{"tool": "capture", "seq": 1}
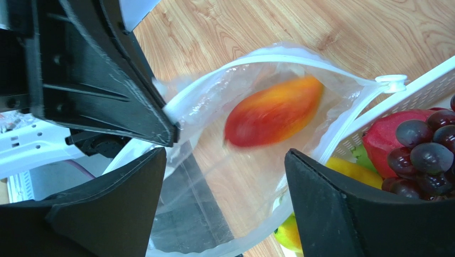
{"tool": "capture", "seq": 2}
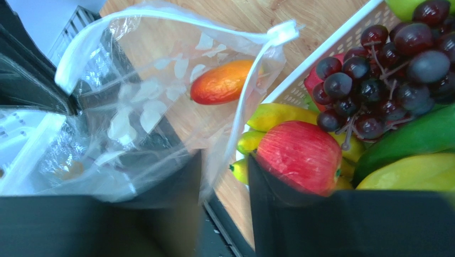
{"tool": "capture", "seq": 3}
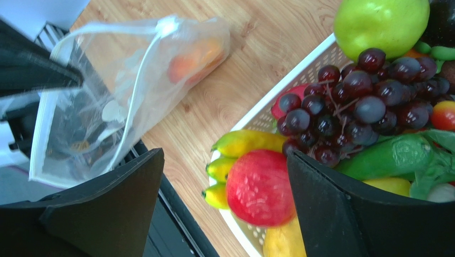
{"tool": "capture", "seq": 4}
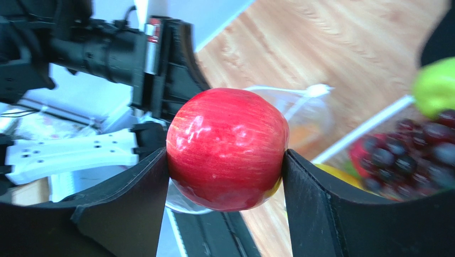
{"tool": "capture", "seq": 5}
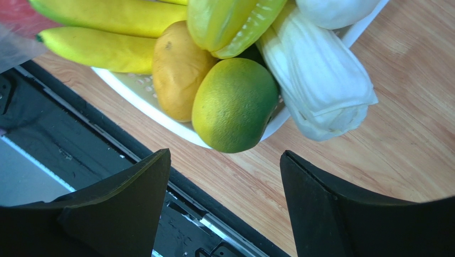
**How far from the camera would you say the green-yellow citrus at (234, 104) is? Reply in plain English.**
6.0 inches.

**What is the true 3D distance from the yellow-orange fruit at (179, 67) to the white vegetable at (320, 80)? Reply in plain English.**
Somewhere around 4.2 inches.

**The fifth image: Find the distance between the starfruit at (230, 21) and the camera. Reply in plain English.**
The starfruit at (230, 21) sits about 6.0 inches away.

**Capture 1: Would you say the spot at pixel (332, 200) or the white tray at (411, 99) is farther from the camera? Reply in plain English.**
The white tray at (411, 99), I'd say.

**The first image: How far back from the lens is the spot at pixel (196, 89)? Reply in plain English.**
Roughly 5.6 inches.

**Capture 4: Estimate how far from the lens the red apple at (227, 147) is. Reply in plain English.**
It's 4.5 inches away.

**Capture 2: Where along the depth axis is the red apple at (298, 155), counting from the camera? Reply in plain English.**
That's 7.7 inches.

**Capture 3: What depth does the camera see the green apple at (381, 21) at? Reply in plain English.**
It's about 7.3 inches away.

